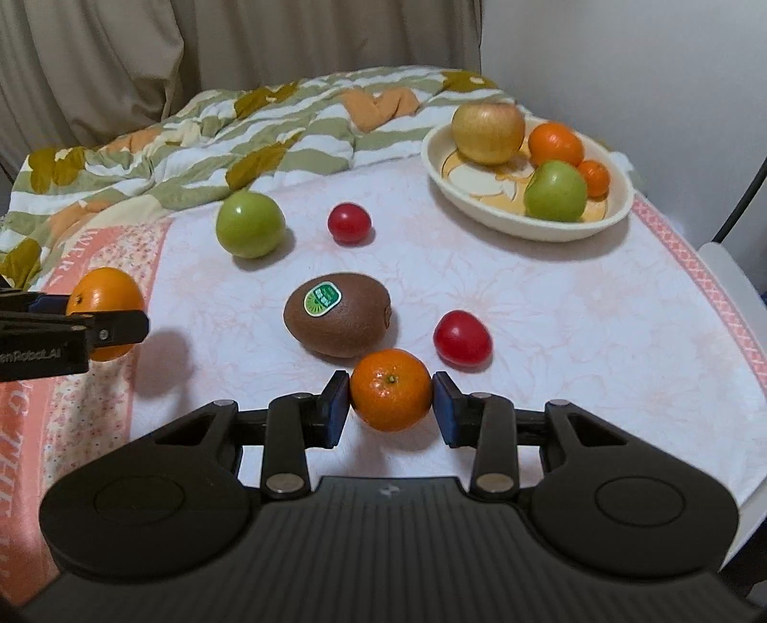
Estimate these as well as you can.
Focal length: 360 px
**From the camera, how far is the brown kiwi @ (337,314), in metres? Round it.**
0.19 metres

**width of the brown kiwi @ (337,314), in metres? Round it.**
0.06 metres

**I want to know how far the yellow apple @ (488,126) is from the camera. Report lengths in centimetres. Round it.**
29 centimetres

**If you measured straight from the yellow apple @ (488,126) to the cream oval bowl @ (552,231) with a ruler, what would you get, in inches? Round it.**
5 inches

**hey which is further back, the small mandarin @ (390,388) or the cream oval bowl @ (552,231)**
the cream oval bowl

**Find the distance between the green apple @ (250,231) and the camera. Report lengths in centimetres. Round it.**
25 centimetres

